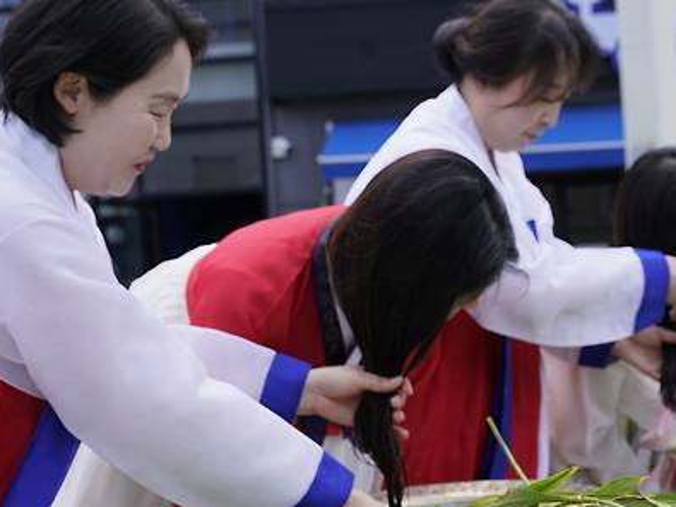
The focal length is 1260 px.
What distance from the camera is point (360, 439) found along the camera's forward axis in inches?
61.9

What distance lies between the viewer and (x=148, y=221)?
1176 cm

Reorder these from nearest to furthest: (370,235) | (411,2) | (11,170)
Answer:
(11,170)
(370,235)
(411,2)

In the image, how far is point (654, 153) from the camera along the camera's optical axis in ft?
6.96

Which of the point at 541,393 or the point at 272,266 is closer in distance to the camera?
the point at 272,266

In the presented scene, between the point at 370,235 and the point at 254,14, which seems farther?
the point at 254,14

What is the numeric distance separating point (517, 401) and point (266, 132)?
9091 mm

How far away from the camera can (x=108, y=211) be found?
11.6 m

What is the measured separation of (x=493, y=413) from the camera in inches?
75.9

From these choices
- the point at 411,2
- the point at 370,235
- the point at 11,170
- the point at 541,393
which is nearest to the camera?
the point at 11,170

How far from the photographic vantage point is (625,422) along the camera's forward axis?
7.22 feet

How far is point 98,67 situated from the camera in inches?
49.6

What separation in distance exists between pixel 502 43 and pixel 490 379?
0.53m

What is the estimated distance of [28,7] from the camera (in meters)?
1.29

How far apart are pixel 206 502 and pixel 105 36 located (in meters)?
0.47

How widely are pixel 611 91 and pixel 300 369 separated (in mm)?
9115

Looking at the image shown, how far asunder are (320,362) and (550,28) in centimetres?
67

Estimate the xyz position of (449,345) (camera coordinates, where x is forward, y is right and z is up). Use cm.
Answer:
(190, 17, -14)

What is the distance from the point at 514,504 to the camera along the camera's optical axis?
43.7 inches

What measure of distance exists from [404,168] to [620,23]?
4.89m

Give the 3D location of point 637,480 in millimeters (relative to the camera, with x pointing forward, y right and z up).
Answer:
(1076, 260, -197)

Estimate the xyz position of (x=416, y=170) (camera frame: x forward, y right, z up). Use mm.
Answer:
(1511, 95, 100)

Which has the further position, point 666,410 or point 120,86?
point 666,410
